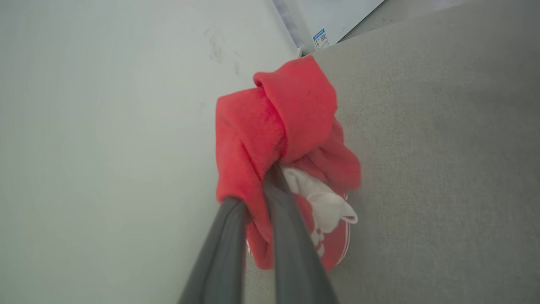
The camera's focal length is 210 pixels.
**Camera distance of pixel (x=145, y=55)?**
~43.9 centimetres

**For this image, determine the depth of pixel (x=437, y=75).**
~32.0 centimetres

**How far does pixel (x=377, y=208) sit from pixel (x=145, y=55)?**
~51.9 centimetres

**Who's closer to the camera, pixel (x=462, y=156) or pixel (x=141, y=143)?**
Pixel (x=462, y=156)

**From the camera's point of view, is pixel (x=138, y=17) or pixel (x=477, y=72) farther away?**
Pixel (x=138, y=17)

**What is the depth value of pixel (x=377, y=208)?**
~24.3 centimetres

